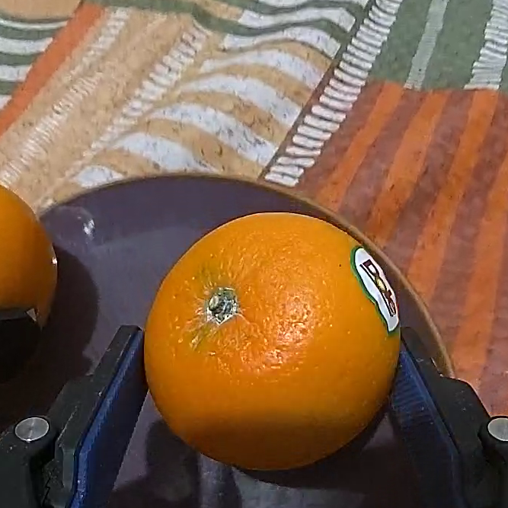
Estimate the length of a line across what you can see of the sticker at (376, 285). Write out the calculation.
True size ≈ 2.0 cm
Edges: (356, 247), (398, 326)
Apparent size = √((398 - 356)² + (326 - 247)²) = 89 px
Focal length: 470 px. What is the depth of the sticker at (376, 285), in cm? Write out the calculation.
Depth = focal length · true size / apparent size = 470 · 2.0 / 89 = 10.6 cm
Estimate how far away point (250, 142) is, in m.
0.211
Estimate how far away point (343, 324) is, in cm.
9.1
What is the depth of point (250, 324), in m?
0.092
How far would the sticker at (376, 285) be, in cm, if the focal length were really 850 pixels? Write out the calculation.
Depth = focal length · true size / apparent size = 850 · 2.0 / 89 = 19.1 cm
